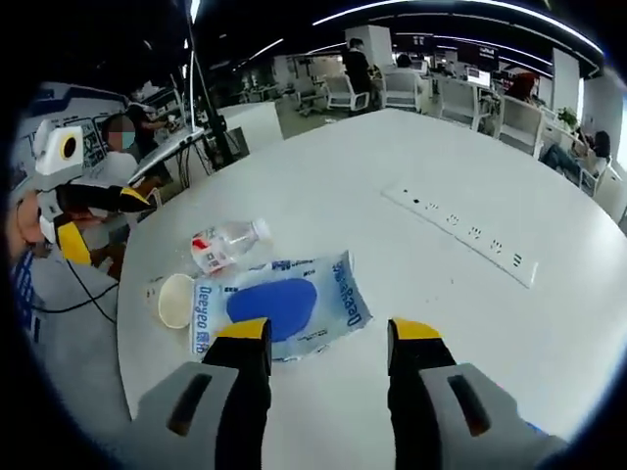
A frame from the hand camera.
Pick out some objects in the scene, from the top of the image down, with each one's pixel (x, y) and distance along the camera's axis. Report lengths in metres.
1. computer monitor: [421, 66], 2.224 m
2. white office chair: [400, 90], 2.123 m
3. white office chair: [340, 92], 2.541 m
4. white office chair: [307, 93], 3.867 m
5. white office chair: [458, 100], 1.513 m
6. white power strip: [491, 246], 0.229 m
7. clear plastic bottle: [214, 249], 0.248 m
8. white paper cup: [174, 304], 0.194 m
9. blue wet wipes pack: [309, 305], 0.212 m

